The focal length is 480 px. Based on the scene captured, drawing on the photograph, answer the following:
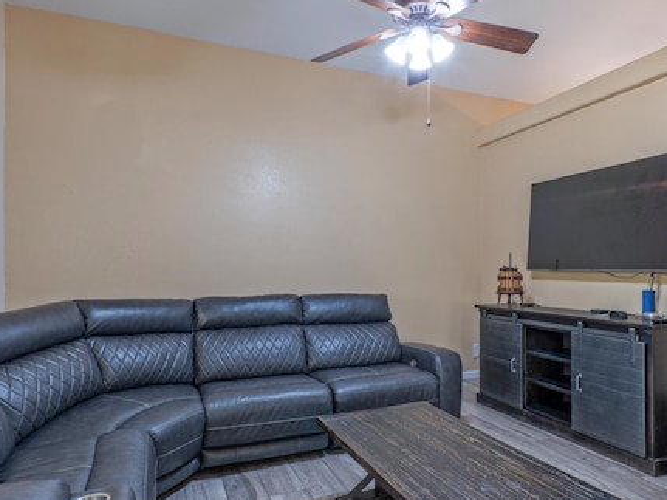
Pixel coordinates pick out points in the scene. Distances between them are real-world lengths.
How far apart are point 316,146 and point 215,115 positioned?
89 centimetres

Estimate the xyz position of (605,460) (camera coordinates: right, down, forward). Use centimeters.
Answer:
(172, 133, 282)

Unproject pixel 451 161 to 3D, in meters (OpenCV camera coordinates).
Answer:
(1.25, -0.93, 4.90)

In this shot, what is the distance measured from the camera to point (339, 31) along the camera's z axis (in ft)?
12.7

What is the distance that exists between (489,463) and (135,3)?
3.75m

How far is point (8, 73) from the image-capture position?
3.58 m

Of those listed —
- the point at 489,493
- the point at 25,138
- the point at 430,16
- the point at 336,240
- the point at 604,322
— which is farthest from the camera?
the point at 336,240

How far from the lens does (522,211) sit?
439 centimetres

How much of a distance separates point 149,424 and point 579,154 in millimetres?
3619

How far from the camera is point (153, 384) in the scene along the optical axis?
3294 millimetres

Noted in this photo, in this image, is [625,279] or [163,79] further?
[163,79]

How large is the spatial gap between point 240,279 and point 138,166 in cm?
118

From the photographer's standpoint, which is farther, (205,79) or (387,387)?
(205,79)

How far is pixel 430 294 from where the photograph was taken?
188 inches

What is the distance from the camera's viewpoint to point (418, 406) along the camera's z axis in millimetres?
2668

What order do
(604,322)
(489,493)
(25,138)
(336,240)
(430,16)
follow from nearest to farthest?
1. (489,493)
2. (430,16)
3. (604,322)
4. (25,138)
5. (336,240)

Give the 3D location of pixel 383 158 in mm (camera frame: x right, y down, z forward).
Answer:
(500, -892, 4631)

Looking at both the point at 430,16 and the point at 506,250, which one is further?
the point at 506,250

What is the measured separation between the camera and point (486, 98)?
16.4ft

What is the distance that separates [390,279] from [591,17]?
279cm

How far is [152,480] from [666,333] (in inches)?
111

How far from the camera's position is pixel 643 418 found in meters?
2.62

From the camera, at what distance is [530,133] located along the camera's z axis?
4.30 m
